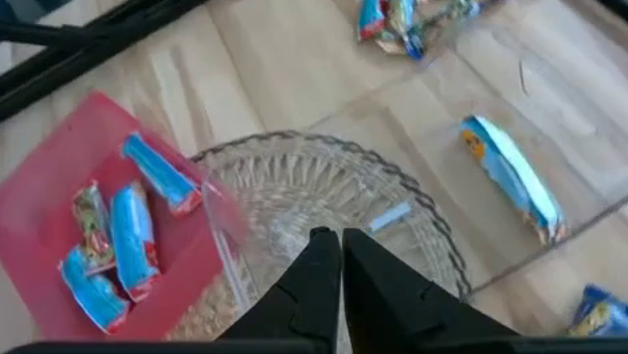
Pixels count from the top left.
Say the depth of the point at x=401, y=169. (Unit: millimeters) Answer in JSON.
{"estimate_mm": 406}
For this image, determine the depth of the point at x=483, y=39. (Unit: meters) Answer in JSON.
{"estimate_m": 0.447}
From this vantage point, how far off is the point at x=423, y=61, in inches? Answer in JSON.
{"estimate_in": 18.0}
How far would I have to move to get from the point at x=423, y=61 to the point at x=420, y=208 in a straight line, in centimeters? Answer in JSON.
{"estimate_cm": 16.7}
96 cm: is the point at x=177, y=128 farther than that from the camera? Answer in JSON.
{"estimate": false}
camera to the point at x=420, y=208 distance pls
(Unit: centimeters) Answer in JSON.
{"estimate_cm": 38.1}
